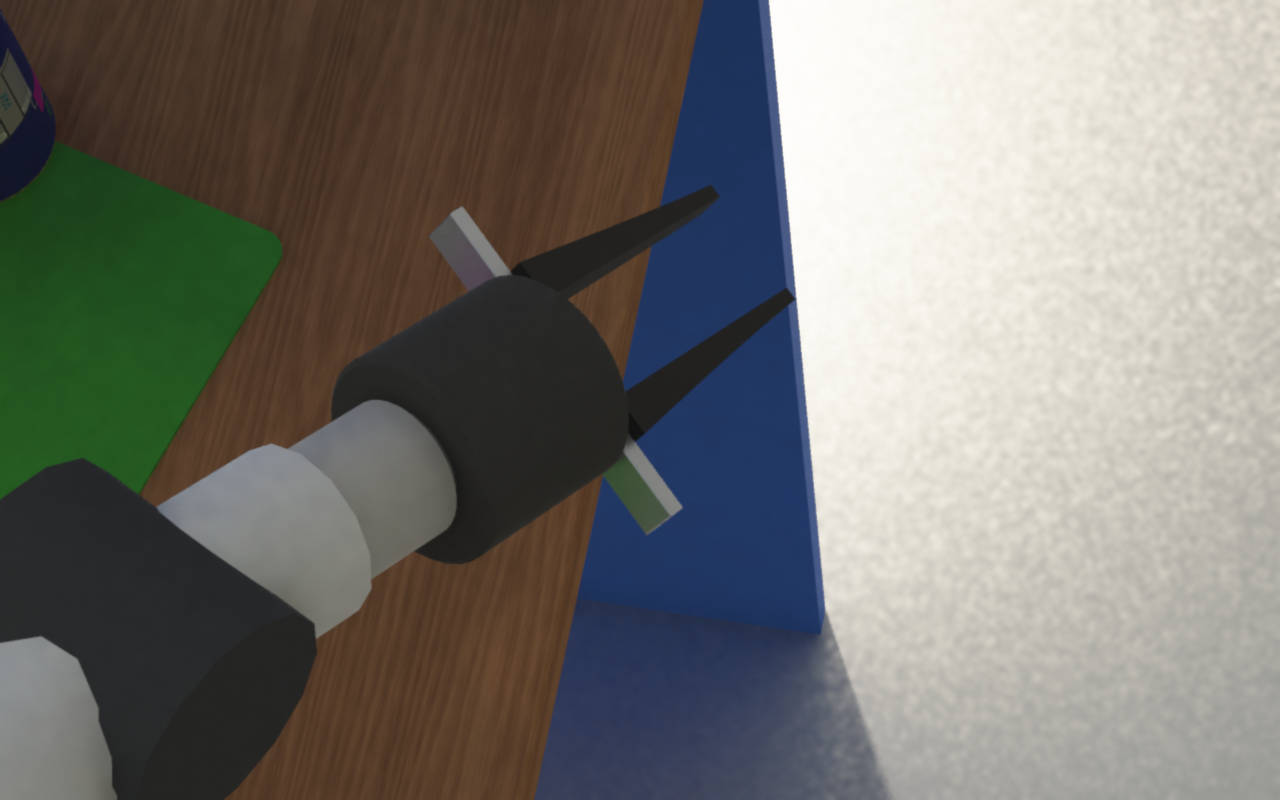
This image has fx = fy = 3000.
Please identify which of pixel column 591, row 605 and pixel column 153, row 496 is nearest the camera.
Pixel column 153, row 496, I think.
How much distance lies between pixel column 458, row 520 and pixel column 1255, row 521, point to point? Answer in cm.
Looks like 133.3 cm.
How far from the camera would you say pixel column 767, row 123 is? Answer in cm.
Its depth is about 148.3 cm.
Distance from camera to pixel column 1255, row 521: does it exceed 300 cm?
No.
Find the depth of pixel column 23, row 474. Answer in cm.
Approximately 118.8 cm.
How far into the scene is pixel column 458, row 520, counting from the camera? Answer in cm.
Around 90.4 cm.
